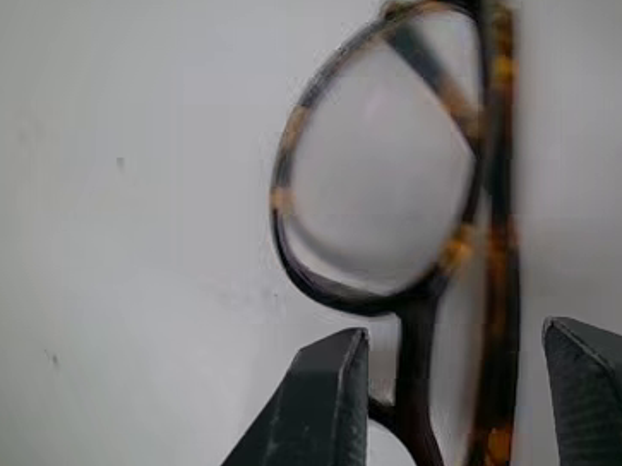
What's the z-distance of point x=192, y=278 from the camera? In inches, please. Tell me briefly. From where the picture was taken, point x=192, y=278 is about 5.8 inches away.
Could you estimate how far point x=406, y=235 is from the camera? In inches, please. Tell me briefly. The estimated depth of point x=406, y=235 from the camera is 5.2 inches.
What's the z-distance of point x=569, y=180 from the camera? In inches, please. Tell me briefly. Point x=569, y=180 sits 4.9 inches from the camera.
